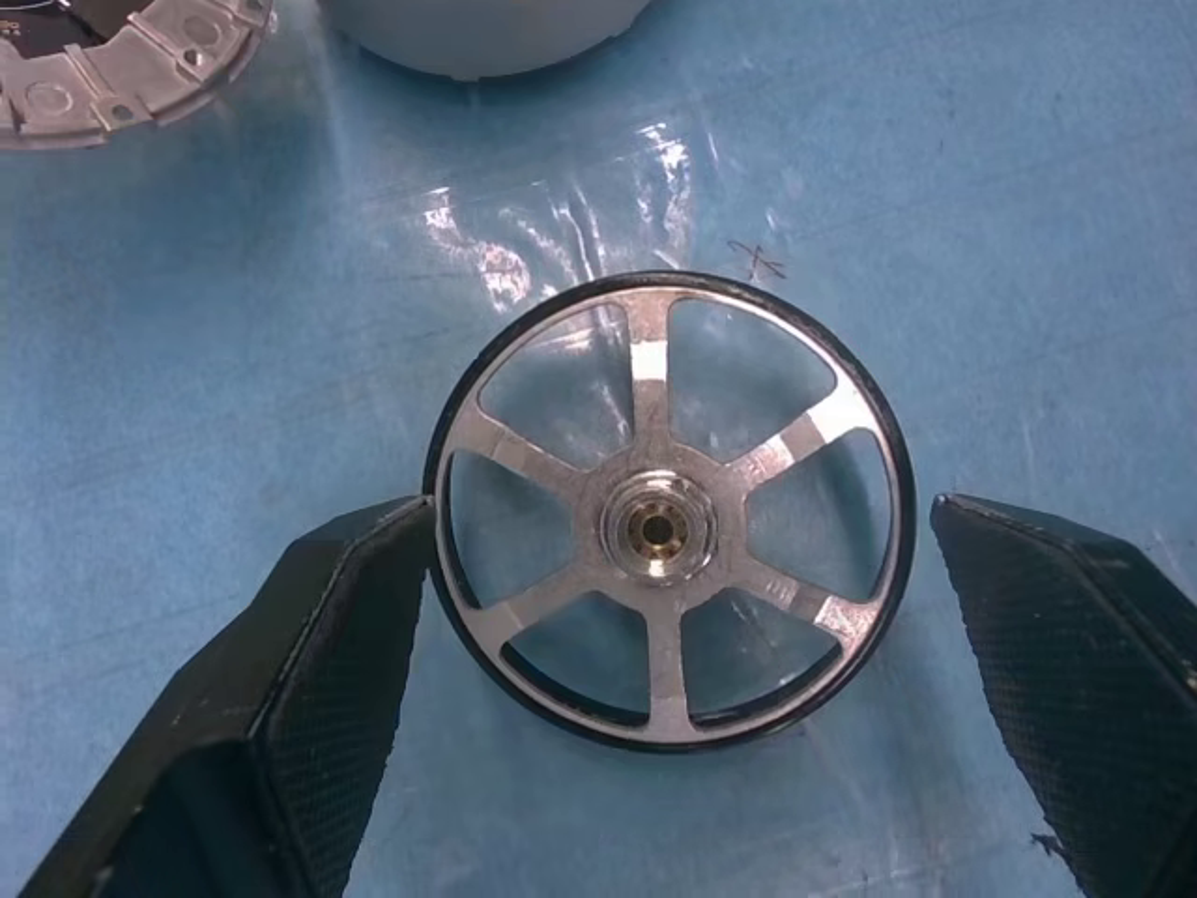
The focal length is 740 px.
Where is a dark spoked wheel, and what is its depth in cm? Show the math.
Pixel: (659, 519)
Endpoints: (669, 274), (669, 749)
Span in pixels = 749 - 274 = 475 px
Physical span ≈ 7.7 cm
Distance = focal length * physical span / span in pixels = 740 * 7.7 / 475 = 12.0 cm
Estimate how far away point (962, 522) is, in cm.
9.7
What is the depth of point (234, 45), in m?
0.126
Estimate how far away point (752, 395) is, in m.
0.145
